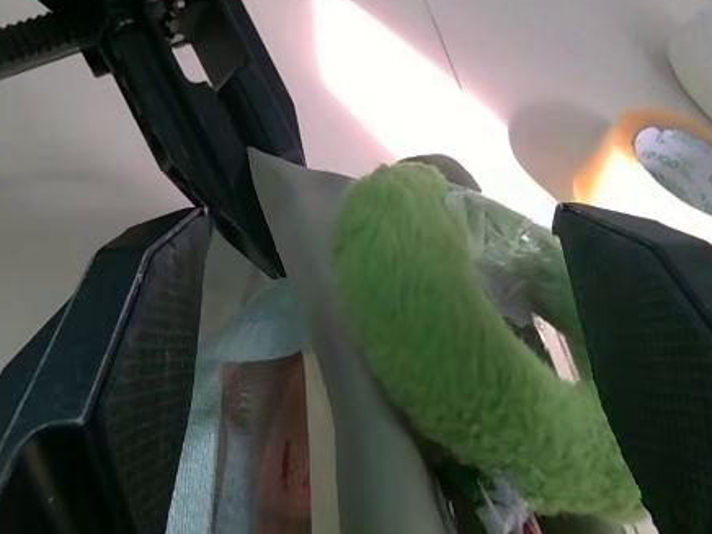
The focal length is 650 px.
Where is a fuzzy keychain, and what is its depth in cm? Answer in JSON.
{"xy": [456, 343], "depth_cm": 9.7}
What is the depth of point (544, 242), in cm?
11.6
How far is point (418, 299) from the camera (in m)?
0.10
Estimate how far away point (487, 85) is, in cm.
44.0
